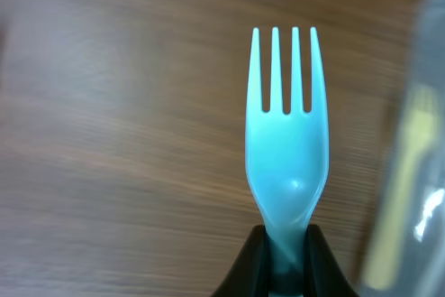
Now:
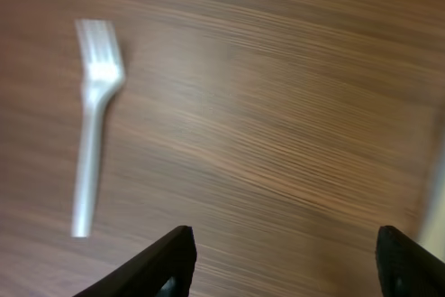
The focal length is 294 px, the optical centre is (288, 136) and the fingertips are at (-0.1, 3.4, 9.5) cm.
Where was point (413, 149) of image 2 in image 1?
[364, 141]
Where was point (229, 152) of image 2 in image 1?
[169, 162]
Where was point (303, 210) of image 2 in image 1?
[256, 217]
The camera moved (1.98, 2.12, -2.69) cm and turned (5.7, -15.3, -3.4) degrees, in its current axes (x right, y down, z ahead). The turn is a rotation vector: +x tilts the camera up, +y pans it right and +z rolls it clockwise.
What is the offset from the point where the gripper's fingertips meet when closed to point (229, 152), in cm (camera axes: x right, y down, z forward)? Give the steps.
Same point in image 1: (169, 162)
Lens distortion: small
Corrected for the turn = (169, 162) rotated by (-5.7, 15.3, 3.4) degrees = (250, 185)
Disparity in y = 185 - 152 = 33 px
Pixels from centre = 185 - 136 = 49 px
Depth = (focal length × move down - pixels from centre × move ahead) / disparity = (294 × 2.12 - 49 × (-2.69)) / 33 = (623.28 - (-131.81)) / 33 = 755.09 / 33 = 22.9 cm
Right of the camera = (x - centre x) × depth / focal length = (229 - 288) × 22.9 / 294 = -4.6 cm
Down from the camera = (y - centre y) × depth / focal length = (152 - 136) × 22.9 / 294 = 1.2 cm
Offset = (right, down, depth) - fingertips = (-4.6, 1.2, 22.9) - (-0.1, 3.4, 9.5) = (-4.5, -2.2, 13.4) cm
Is that point where the fingertips would close? no
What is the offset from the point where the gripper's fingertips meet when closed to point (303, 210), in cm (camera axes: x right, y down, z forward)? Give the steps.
Same point in image 1: (256, 217)
Lens distortion: small
Corrected for the turn = (256, 217) rotated by (-5.7, 15.3, 3.4) degrees = (329, 250)
Disparity in y = 250 - 210 = 40 px
Pixels from centre = 250 - 136 = 114 px
Depth = (focal length × move down - pixels from centre × move ahead) / disparity = (294 × 2.12 - 114 × (-2.69)) / 40 = (623.28 - (-306.66)) / 40 = 929.94 / 40 = 23.2 cm
Right of the camera = (x - centre x) × depth / focal length = (303 - 288) × 23.2 / 294 = 1.2 cm
Down from the camera = (y - centre y) × depth / focal length = (210 - 136) × 23.2 / 294 = 5.8 cm
Offset = (right, down, depth) - fingertips = (1.2, 5.8, 23.2) - (-0.1, 3.4, 9.5) = (1.3, 2.4, 13.7) cm
Is that point where the fingertips would close? no
